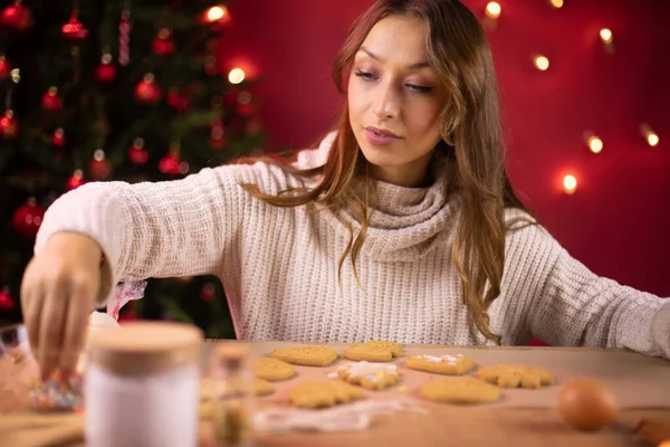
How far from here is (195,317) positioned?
253cm

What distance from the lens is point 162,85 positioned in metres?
2.25

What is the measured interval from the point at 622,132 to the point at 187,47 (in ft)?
4.93

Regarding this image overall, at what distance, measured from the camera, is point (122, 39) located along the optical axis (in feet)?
7.02

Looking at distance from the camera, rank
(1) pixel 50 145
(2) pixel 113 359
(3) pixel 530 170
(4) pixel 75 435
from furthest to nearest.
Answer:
1. (3) pixel 530 170
2. (1) pixel 50 145
3. (4) pixel 75 435
4. (2) pixel 113 359

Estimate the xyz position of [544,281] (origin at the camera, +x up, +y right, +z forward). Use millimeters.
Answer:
(-126, 457, 1569)

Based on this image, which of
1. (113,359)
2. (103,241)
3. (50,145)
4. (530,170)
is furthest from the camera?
(530,170)

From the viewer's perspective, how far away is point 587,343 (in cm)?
147

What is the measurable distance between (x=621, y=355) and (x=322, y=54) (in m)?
1.87

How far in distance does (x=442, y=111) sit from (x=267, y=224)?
1.39 feet

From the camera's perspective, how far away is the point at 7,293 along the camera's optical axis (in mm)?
2070

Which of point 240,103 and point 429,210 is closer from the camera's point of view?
point 429,210

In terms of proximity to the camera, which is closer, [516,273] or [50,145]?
[516,273]

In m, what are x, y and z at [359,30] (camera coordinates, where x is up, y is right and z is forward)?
(0.40, 0.05, 1.47)

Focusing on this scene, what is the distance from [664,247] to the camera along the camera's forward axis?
8.13ft

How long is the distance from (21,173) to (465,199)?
4.35 ft

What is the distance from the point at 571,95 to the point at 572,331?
4.04ft

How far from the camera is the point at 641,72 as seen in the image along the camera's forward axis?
2.42 meters

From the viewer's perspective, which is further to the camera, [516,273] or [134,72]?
[134,72]

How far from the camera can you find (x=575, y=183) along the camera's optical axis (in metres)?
2.53

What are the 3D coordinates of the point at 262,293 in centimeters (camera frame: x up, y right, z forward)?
(-14, -15, 149)

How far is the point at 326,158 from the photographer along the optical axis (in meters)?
1.57

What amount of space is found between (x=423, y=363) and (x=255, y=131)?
6.12 feet
